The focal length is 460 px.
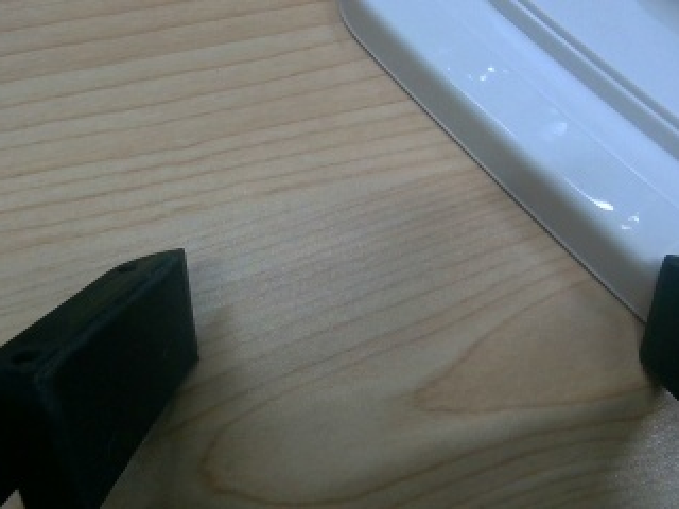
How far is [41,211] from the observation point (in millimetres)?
115

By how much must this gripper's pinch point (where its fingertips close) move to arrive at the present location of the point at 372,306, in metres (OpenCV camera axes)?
(-0.012, 0.005, -0.010)

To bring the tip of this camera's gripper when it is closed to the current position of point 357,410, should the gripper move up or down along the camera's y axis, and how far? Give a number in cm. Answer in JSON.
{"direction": "down", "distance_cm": 2.5}

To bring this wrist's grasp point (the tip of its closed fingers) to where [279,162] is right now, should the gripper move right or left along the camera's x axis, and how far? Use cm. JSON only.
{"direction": "left", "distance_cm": 3.4}

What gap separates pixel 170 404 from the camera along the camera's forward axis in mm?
94

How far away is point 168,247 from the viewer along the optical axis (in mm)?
110

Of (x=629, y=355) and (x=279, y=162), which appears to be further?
(x=279, y=162)

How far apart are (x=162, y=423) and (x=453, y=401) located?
58 millimetres

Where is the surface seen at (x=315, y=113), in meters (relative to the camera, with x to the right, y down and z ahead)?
(-0.006, -0.038, 0.124)

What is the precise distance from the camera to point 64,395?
0.185ft

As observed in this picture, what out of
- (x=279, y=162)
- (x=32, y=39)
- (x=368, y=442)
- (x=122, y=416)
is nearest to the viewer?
(x=122, y=416)

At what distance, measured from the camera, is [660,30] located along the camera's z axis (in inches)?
5.06

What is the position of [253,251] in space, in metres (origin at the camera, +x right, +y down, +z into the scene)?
(-0.020, -0.001, 0.108)

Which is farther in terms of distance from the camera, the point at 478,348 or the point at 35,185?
the point at 35,185

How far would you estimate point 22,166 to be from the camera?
0.398 ft

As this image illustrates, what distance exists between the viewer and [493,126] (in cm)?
11.0

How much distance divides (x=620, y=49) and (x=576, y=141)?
1.74 inches

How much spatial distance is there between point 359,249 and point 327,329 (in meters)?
0.02

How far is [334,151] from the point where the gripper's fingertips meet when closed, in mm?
39

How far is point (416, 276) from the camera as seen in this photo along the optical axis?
0.10m

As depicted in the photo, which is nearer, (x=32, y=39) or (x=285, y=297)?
(x=285, y=297)

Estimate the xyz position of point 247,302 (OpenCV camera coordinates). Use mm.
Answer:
(-20, 11, 103)

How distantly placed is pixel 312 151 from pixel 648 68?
9.8 centimetres

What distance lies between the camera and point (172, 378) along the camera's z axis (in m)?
0.08

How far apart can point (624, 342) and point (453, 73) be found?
0.253ft

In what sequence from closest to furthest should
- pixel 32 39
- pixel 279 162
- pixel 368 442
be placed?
pixel 368 442 → pixel 279 162 → pixel 32 39

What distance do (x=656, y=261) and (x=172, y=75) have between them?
0.13m
